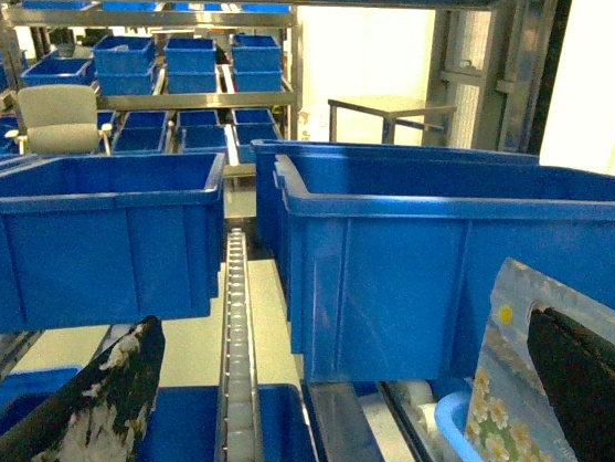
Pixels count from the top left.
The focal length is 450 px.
**Question:** Please tell me the depth of the point at (56, 165) as seen from the camera.
Options: 41.3 cm | 86.6 cm | 19.7 cm | 9.4 cm
**Answer:** 86.6 cm

**Question:** The point at (538, 296) vs the point at (551, 25), which is nearer the lens?
Options: the point at (538, 296) | the point at (551, 25)
**Answer:** the point at (538, 296)

**Question:** Let me know the depth of the point at (592, 326).
Options: 23.8 cm | 44.1 cm
**Answer:** 23.8 cm

**Question:** What's the distance from my viewpoint to the point at (613, 223)?
Options: 37.8 cm | 73.3 cm
**Answer:** 37.8 cm

**Question:** is the point at (101, 167) behind the point at (337, 438) depth-wise
Options: No | Yes
**Answer:** Yes

